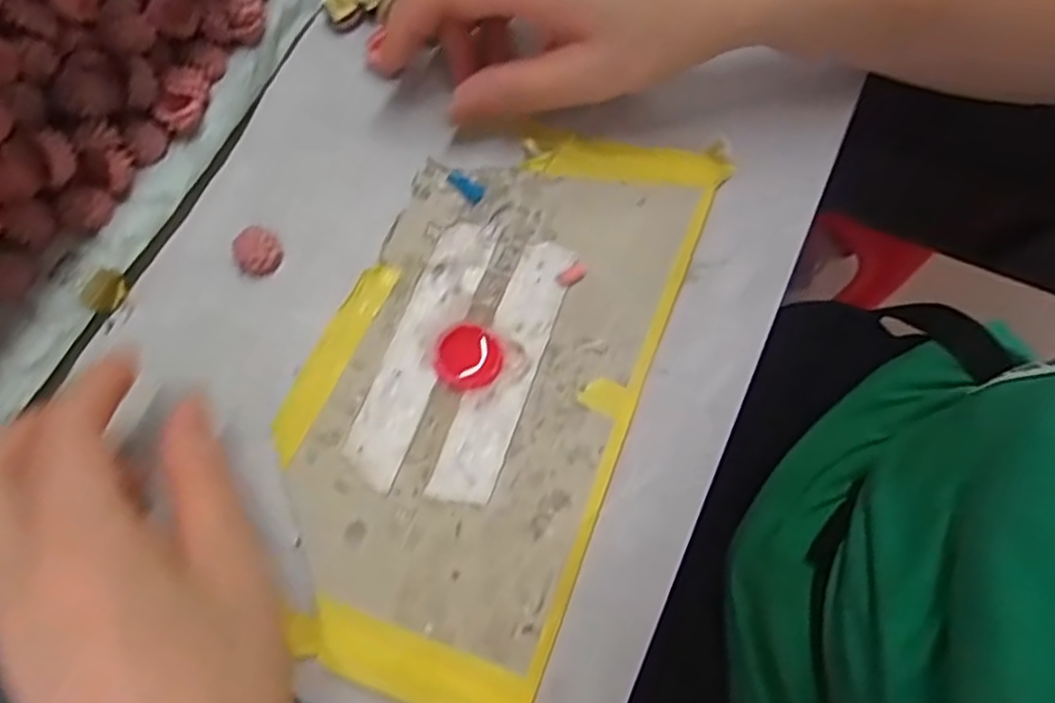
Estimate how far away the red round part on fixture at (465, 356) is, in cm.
26.8
